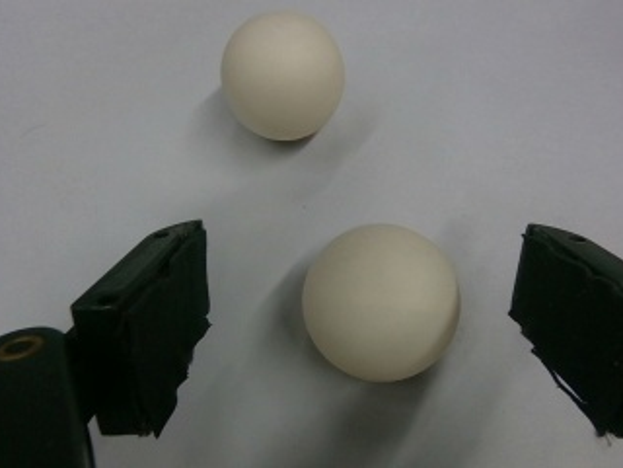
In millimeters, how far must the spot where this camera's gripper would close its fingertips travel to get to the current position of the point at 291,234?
33

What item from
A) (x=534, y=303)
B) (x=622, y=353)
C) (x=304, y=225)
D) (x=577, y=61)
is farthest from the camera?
(x=577, y=61)

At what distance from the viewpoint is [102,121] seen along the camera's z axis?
158mm

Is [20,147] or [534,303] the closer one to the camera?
[534,303]

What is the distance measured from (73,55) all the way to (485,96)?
164mm

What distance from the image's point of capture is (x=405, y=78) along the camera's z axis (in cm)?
16.5

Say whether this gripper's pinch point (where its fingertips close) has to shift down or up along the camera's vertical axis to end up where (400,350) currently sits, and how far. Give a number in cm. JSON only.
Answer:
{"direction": "down", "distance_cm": 1.9}

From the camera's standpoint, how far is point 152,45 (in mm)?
172

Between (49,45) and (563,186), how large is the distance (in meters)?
0.205

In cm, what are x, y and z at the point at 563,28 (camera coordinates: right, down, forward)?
(10.7, -8.8, 17.6)

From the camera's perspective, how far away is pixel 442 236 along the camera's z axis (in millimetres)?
139

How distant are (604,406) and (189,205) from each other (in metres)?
0.124

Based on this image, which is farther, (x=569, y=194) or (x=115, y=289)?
(x=569, y=194)

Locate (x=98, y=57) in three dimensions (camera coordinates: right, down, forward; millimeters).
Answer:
(-85, -70, 170)

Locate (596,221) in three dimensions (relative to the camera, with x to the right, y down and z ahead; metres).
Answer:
(0.097, -0.004, 0.140)

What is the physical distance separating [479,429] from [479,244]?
0.184ft

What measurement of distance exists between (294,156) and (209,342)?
69 mm

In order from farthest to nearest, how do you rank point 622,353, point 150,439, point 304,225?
point 304,225 → point 150,439 → point 622,353

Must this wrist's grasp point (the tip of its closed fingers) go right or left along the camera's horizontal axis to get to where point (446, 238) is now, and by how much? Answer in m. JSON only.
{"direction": "right", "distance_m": 0.032}

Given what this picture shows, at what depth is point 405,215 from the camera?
142mm

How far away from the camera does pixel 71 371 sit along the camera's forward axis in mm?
60

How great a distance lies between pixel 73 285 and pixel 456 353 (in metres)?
0.119

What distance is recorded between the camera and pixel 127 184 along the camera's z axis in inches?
5.80

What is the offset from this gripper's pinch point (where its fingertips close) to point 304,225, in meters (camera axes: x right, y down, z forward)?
(-0.015, -0.010, 0.028)

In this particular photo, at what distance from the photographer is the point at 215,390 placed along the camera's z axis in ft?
0.397

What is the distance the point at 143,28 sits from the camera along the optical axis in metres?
0.176

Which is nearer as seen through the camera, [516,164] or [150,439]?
[150,439]
